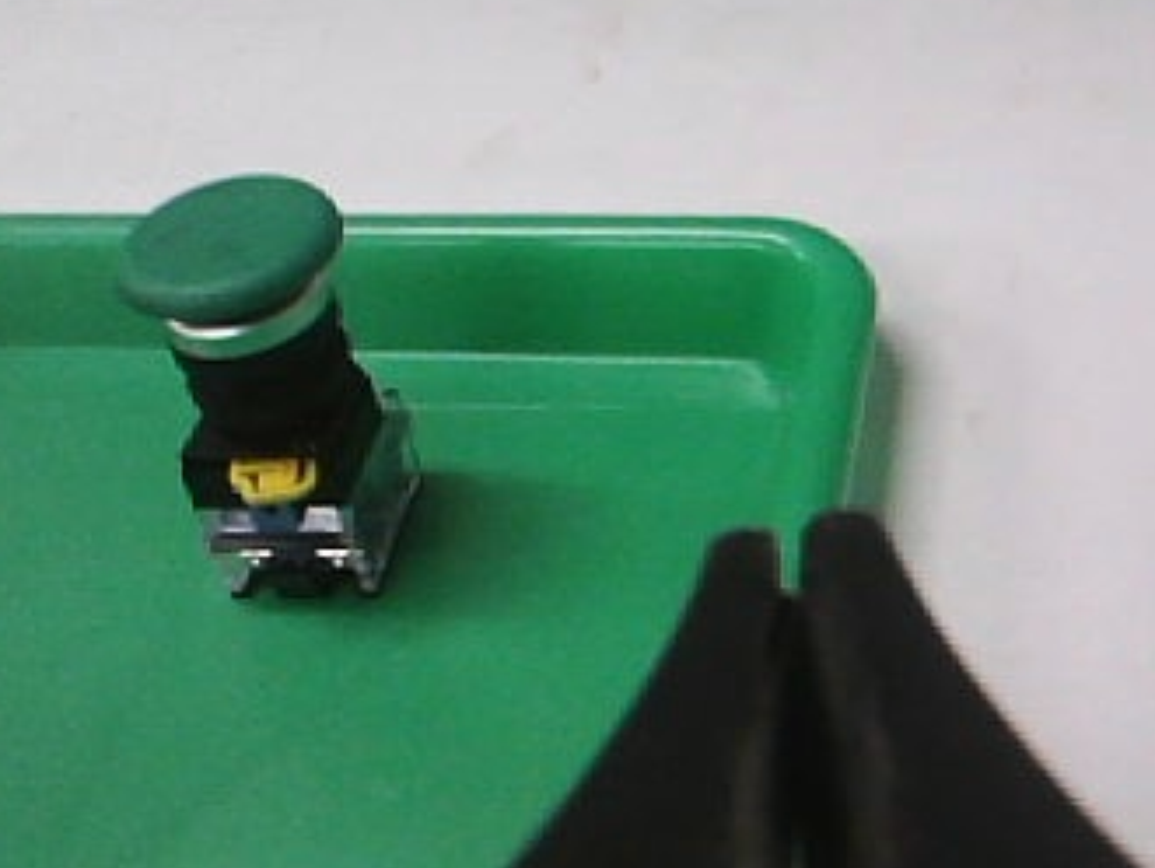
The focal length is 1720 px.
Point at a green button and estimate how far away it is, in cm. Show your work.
Location: (225, 250)
Edges: (124, 250), (334, 250)
Size in pixels = 334 - 124 = 210 px
Actual size: about 3.6 cm
Distance from the camera = focal length * actual size / size in pixels = 1720 * 3.6 / 210 = 29.5 cm
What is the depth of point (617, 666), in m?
0.310
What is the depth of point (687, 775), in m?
0.081
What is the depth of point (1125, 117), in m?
0.446
